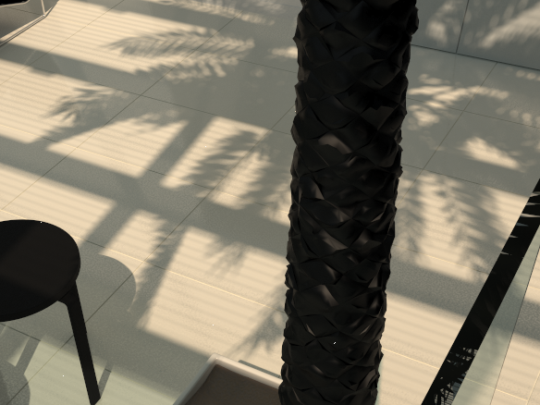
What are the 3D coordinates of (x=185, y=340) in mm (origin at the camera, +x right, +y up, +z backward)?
(-453, -739, -4276)

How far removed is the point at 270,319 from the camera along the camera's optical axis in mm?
4411

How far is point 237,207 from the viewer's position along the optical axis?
523 centimetres

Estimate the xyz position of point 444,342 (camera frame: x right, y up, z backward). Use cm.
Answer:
(92, -74, -428)

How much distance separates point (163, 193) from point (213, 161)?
1.59 ft

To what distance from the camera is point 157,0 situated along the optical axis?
779 cm

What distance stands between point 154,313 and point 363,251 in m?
2.63

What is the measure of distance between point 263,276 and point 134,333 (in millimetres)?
850

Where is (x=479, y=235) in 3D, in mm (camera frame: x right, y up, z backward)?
(1249, -208, -5002)

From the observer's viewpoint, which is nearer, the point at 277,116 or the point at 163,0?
the point at 277,116

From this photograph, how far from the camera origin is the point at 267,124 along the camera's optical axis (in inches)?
238

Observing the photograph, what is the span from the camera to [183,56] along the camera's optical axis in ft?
22.6

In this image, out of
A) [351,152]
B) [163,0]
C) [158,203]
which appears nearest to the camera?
[351,152]

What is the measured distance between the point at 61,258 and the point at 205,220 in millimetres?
1592

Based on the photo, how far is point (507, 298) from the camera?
735 millimetres

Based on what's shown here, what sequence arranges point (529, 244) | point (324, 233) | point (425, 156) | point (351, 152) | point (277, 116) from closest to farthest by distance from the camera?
point (529, 244), point (351, 152), point (324, 233), point (425, 156), point (277, 116)

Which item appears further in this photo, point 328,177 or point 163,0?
point 163,0

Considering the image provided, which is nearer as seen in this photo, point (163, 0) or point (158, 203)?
point (158, 203)

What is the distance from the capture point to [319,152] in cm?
187

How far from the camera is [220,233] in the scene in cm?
502

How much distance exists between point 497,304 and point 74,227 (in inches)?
181

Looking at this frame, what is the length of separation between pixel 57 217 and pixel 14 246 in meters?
1.46

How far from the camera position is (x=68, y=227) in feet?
16.7
